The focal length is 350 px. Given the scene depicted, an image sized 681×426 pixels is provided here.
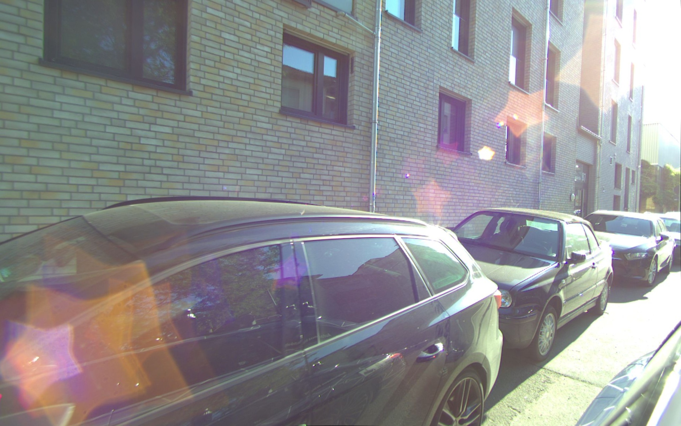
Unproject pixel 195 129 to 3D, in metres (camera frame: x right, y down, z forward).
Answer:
(-1.78, -0.97, 4.46)

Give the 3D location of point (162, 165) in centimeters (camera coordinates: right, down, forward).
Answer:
(-206, -49, 420)

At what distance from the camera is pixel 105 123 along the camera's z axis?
3855 millimetres

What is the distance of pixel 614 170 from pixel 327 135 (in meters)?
18.1

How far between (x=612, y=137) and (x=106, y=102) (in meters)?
20.6

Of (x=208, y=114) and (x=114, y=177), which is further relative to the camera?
(x=208, y=114)

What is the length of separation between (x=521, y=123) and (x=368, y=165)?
6.94 m

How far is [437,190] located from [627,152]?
59.2ft

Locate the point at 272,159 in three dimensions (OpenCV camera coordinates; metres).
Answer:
(-0.92, -0.68, 5.09)

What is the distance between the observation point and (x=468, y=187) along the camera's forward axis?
27.6 ft

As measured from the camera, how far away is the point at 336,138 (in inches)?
228

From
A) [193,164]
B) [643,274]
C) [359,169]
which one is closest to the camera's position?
[193,164]

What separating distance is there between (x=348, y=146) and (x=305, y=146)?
90 cm

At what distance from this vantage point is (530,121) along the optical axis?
1060 centimetres

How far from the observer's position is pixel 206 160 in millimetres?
4564

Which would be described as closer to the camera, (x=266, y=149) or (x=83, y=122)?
(x=83, y=122)

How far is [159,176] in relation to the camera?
13.8 feet

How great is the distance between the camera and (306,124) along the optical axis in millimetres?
5468

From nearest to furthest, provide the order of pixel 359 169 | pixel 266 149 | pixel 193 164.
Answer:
pixel 193 164, pixel 266 149, pixel 359 169

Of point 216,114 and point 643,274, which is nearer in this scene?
point 216,114

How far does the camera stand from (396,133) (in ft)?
21.9

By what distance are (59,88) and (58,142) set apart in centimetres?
52

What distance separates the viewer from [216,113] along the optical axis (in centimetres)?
459
